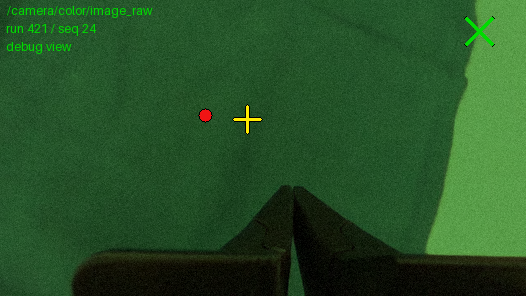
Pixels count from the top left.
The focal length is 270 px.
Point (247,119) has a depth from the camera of thirteen centimetres.
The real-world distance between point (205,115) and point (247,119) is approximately two centimetres.
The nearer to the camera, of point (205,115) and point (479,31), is point (205,115).
